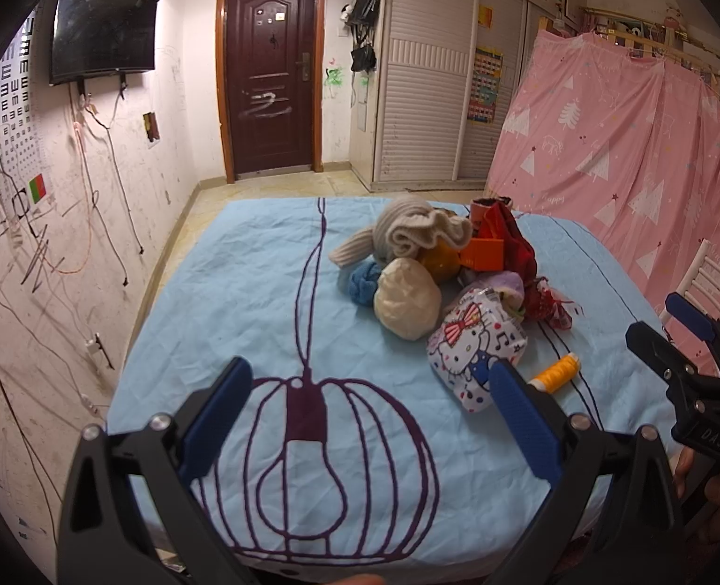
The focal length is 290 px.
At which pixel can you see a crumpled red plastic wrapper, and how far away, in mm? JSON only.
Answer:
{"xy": [551, 307], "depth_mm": 200}

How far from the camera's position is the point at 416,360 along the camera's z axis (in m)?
0.20

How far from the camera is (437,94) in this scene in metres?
1.74

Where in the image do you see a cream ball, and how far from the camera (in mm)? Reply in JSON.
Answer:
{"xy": [406, 304], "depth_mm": 192}

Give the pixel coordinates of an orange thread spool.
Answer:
(556,372)

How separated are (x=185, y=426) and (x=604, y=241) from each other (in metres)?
1.62

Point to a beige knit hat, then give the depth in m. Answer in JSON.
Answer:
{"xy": [417, 232], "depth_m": 0.200}

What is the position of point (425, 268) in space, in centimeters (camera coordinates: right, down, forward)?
(4.9, -1.8, 21.4)

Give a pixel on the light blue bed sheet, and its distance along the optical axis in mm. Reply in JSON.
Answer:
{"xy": [253, 297], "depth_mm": 231}

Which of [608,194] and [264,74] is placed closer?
[608,194]

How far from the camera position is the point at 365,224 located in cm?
33.0

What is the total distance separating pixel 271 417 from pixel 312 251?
17.4 cm

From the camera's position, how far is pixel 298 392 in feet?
0.56

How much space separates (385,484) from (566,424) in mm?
105

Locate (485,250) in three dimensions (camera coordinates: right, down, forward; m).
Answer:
(0.094, -0.032, 0.201)

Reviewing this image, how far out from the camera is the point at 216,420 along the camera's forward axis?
0.08 meters

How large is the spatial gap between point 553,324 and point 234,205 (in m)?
0.41

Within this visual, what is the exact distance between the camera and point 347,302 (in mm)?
234

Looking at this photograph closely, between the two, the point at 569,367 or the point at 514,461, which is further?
the point at 569,367

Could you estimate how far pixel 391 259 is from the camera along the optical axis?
0.795 ft

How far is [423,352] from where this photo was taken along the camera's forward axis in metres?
0.20

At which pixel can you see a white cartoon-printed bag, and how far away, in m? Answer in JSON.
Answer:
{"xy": [476, 344], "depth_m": 0.153}

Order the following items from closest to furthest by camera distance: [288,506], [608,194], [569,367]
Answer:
[288,506]
[569,367]
[608,194]
